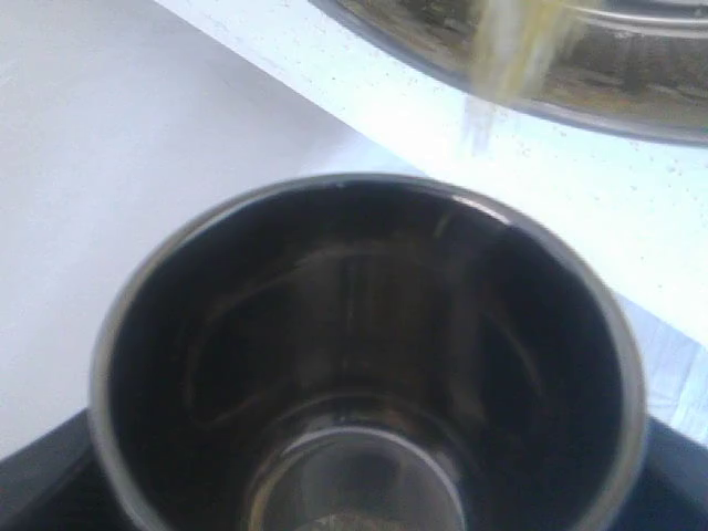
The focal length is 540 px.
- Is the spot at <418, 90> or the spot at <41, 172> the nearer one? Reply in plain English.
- The spot at <418, 90> is the nearer one.
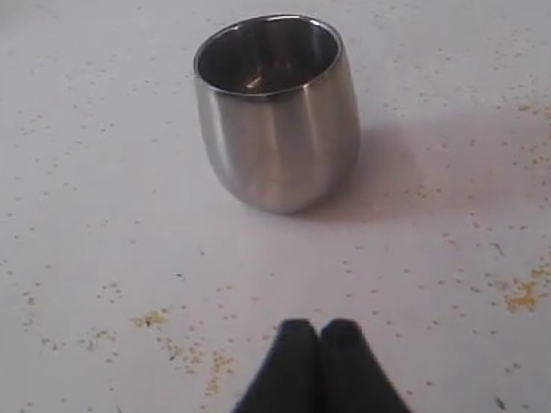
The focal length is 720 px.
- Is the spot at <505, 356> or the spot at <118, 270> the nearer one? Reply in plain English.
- The spot at <505, 356> is the nearer one.
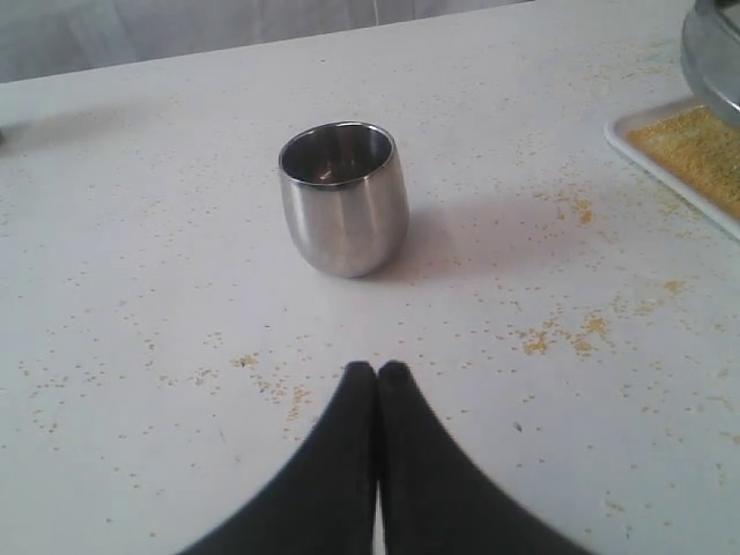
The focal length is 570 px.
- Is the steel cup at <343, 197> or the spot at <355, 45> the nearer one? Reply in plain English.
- The steel cup at <343, 197> is the nearer one.
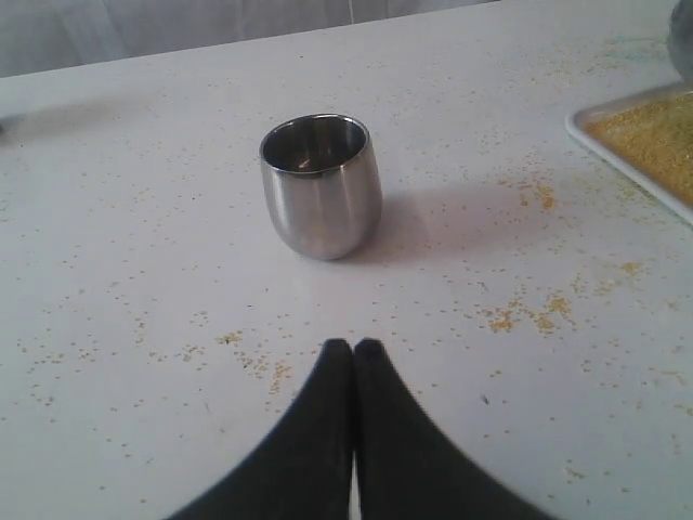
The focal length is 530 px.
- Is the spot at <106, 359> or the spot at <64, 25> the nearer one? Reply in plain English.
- The spot at <106, 359> is the nearer one.
